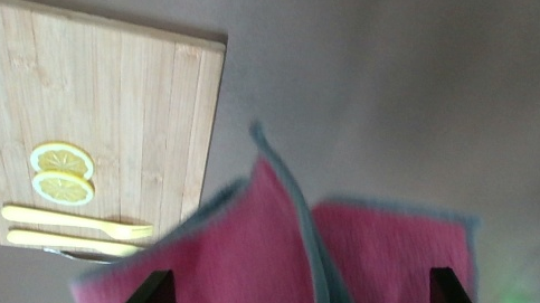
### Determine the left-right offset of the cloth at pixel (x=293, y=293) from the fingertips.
Left: 0.5cm.

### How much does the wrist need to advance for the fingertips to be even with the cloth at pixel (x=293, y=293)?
0.6cm.

